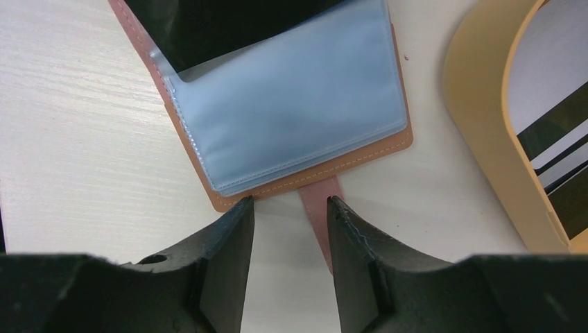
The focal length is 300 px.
Query: The surface at [497, 189] vs the tan dish located at [478, 139]: is the first one farther from the camera? (yes/no)
Result: yes
Query: The surface at [84, 234] vs the surface at [205, 232]: is the first one farther from the camera? (yes/no)
Result: yes
Query: Is the separation between the surface at [563, 135] and the camera under 0.31 meters? (yes/no)
Result: yes
Query: Let me know the depth of the surface at [523, 160]. Report lengths in meters.
Result: 0.115
Query: How far from the camera would you say the surface at [576, 132] is? Report lengths in meters.
Result: 0.127
